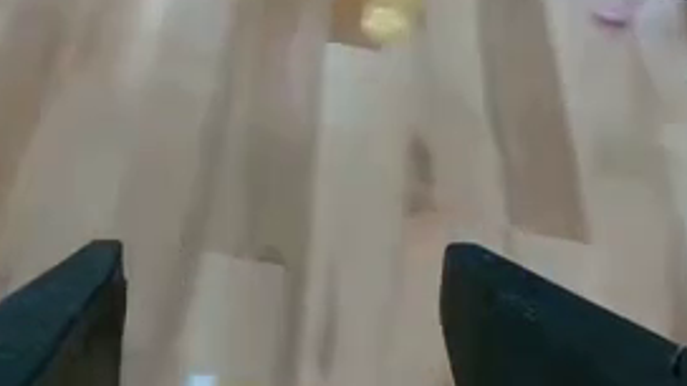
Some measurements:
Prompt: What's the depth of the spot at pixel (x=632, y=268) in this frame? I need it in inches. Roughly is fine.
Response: Estimated at 16 in.

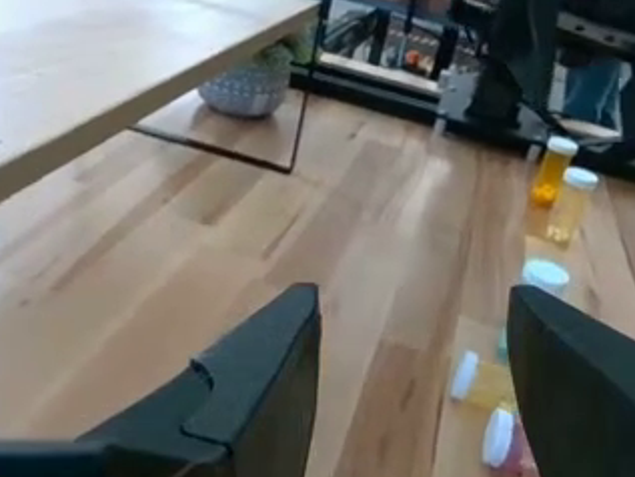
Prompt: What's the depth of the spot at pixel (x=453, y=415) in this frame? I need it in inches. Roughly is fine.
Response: Estimated at 14 in.

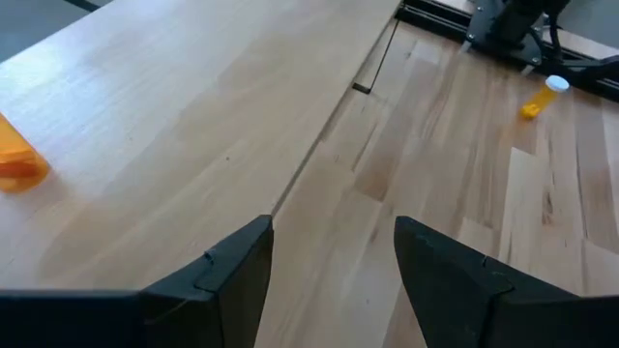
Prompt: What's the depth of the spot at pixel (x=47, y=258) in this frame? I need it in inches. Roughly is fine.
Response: Estimated at 5 in.

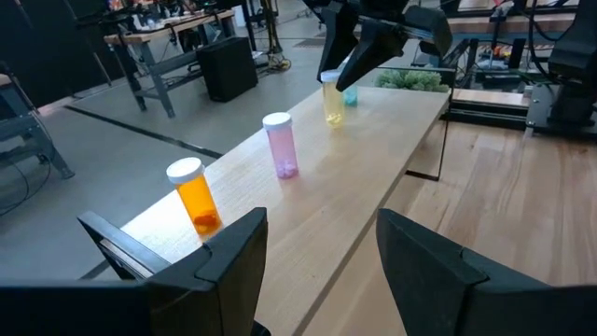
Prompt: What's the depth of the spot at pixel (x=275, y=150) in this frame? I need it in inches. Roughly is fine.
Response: Estimated at 11 in.

